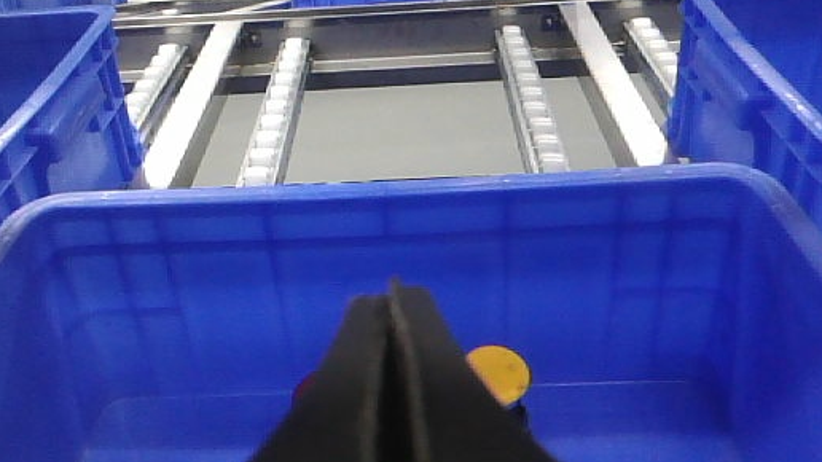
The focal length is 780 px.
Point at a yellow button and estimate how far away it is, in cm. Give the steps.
Location: (501, 368)
Edge pixels: (483, 345), (523, 396)
Size in pixels = sqrt((523 - 483)^2 + (396 - 345)^2) = 65 px
Real size ≈ 3.6 cm
Depth = focal length * real size / size in pixels = 780 * 3.6 / 65 = 43.2 cm
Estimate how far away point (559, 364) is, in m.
0.51
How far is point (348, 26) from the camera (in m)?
1.12
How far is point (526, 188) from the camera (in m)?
0.45
